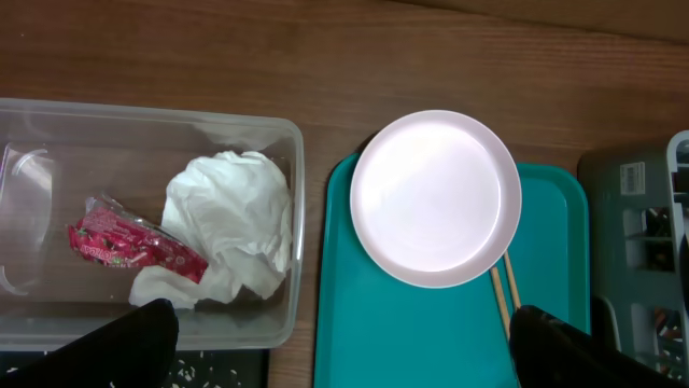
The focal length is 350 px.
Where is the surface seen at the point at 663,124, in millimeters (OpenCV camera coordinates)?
(422, -95, 459)

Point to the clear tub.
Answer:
[151,113]

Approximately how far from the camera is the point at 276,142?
33.8cm

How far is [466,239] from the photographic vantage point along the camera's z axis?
1.275 feet

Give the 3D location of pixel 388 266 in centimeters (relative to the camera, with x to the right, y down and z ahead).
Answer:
(4.4, 7.4, 36.6)

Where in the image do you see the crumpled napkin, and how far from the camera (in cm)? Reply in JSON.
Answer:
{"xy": [231, 232], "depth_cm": 34.4}

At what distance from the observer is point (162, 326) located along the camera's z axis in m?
0.088

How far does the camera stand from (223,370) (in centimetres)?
34.6

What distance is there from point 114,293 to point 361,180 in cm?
27.4

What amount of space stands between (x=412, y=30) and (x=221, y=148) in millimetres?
269

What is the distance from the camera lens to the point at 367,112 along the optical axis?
0.407 m

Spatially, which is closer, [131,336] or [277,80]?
[131,336]

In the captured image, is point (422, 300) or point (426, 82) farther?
point (426, 82)

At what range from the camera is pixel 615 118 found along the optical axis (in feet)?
1.482

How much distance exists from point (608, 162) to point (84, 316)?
0.580 m

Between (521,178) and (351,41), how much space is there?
261mm

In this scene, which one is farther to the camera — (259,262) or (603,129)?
(603,129)

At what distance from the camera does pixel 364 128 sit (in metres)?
0.404

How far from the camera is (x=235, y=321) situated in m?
0.336
